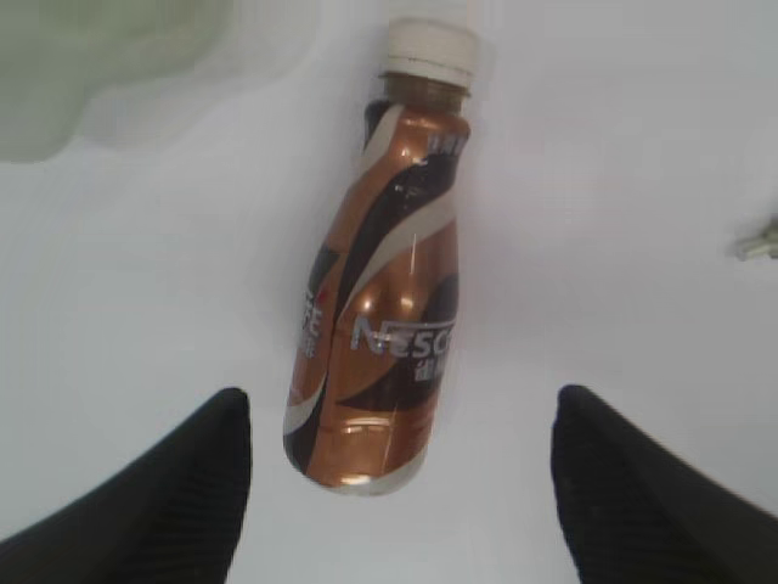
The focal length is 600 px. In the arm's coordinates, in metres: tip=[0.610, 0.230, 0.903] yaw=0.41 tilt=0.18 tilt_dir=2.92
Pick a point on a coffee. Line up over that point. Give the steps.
Coffee: pixel (379, 260)
Spot straight below the gripper: (435, 300)
Offset right in the picture ≈ -0.019 m
Offset up in the picture ≈ 0.015 m
Picture right, in the arm's axes = (cos(yaw), sin(yaw)) = (cos(0.41), sin(0.41)) = (0.917, 0.399)
Picture up, in the arm's axes = (-sin(yaw), cos(yaw)) = (-0.399, 0.917)
Move = offset right × picture right + offset up × picture up = -0.019 × (0.917, 0.399) + 0.015 × (-0.399, 0.917) = (-0.023, 0.006) m
New position = tip + move = (0.610, 0.230) + (-0.023, 0.006) = (0.587, 0.236) m
Length of the move = √((-0.023)² + 0.006²) = 0.024 m
Already lined up (within 0.02 m)? 0.024 ≥ 0.02, so no
